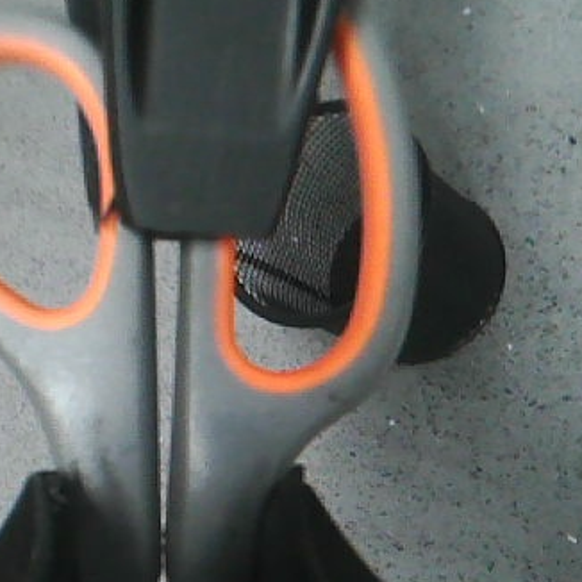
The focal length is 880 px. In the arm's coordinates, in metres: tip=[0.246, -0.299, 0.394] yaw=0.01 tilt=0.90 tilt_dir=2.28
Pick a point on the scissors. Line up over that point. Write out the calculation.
Scissors: pixel (136, 382)
Spot straight below the gripper: (169, 545)
Offset right in the picture: about 0.007 m (measured in the arm's xy plane; from this camera angle, the point appears left of the landing spot)
Offset up in the picture: about 0.018 m
Picture right, in the arm's axes = (cos(yaw), sin(yaw)) = (cos(0.01), sin(0.01)) = (1.000, 0.010)
Picture up, in the arm's axes = (-sin(yaw), cos(yaw)) = (-0.010, 1.000)
Move = offset right * picture right + offset up * picture up = 0.007 * (1.000, 0.010) + 0.018 * (-0.010, 1.000) = (0.007, 0.018) m
Target = tip + move = (0.246, -0.299) + (0.007, 0.018) = (0.253, -0.281) m
Length of the move = sqrt(0.007^2 + 0.018^2) = 0.019 m
Lined up before the move (within 0.02 m)? 0.019 < 0.02, so yes
